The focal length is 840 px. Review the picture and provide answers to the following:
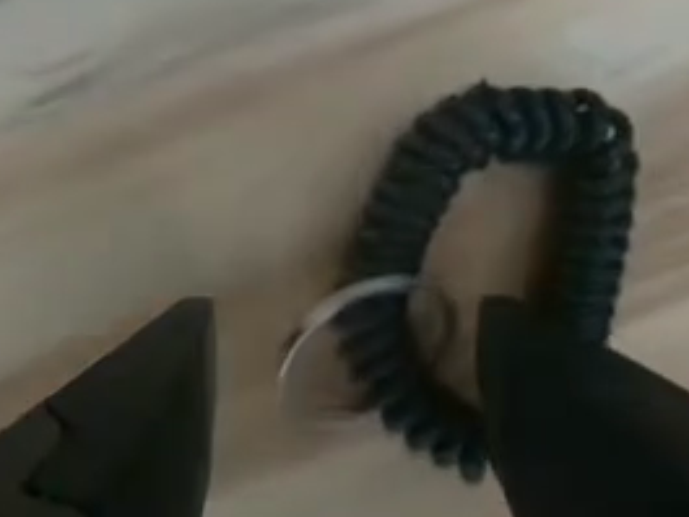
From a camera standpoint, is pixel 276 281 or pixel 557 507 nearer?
pixel 557 507

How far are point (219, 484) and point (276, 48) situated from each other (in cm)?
6.2

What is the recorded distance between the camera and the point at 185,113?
0.356 feet

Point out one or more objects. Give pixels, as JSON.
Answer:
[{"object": "black coiled ring", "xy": [505, 263]}]

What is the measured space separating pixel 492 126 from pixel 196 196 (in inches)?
1.58

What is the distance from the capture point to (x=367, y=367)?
0.12m

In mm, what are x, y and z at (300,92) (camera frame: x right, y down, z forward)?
(-6, -22, 111)

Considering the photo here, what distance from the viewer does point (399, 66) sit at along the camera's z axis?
0.368 ft

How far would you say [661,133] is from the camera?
0.12 meters

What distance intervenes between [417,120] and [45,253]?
52mm

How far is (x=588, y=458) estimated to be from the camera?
8.0cm

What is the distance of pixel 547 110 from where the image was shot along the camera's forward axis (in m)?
0.11

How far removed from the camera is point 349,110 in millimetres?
112

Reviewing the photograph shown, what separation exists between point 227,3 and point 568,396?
63mm

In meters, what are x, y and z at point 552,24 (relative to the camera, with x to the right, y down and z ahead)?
(0.028, -0.032, 0.115)

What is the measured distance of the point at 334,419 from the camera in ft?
0.40

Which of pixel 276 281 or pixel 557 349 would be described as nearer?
pixel 557 349
